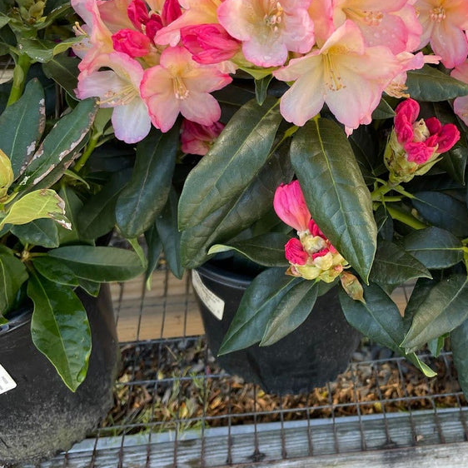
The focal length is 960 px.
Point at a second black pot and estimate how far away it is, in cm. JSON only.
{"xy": [286, 354], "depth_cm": 129.4}
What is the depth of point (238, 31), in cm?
79.5
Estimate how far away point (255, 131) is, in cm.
91.2
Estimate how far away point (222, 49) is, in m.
0.811
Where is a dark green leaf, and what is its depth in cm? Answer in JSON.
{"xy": [225, 175], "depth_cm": 89.7}
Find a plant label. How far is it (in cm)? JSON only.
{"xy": [208, 296], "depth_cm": 125.0}
